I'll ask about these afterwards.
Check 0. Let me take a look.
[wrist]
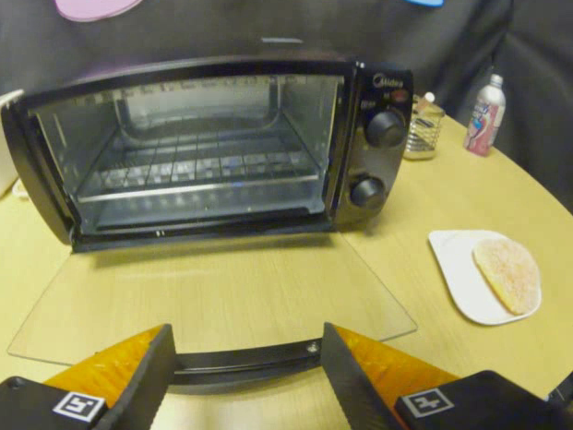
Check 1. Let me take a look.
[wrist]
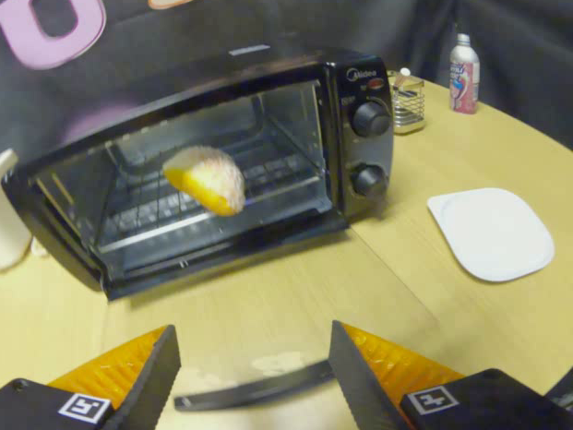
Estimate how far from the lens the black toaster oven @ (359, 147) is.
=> 24.9 cm
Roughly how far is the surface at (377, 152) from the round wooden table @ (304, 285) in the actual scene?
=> 15.3 cm
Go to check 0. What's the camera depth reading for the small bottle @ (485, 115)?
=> 43.4 cm
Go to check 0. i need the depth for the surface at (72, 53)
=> 46.8 cm
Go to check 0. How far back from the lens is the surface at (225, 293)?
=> 24.7 cm
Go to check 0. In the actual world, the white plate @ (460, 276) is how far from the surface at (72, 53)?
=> 85.6 cm
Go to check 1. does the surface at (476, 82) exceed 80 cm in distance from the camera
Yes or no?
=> no
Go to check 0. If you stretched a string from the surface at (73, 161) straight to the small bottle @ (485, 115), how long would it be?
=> 61.5 cm
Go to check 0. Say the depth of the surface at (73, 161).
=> 21.8 cm
